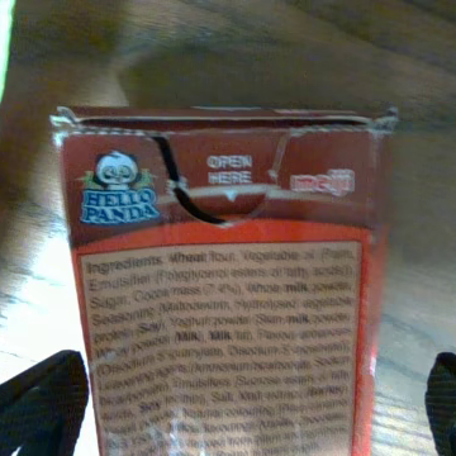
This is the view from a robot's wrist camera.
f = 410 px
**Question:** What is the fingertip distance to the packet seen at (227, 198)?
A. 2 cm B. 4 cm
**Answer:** B

